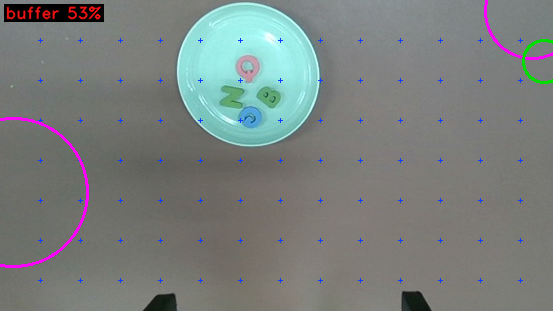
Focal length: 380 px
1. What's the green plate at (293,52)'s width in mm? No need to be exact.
About 197 millimeters
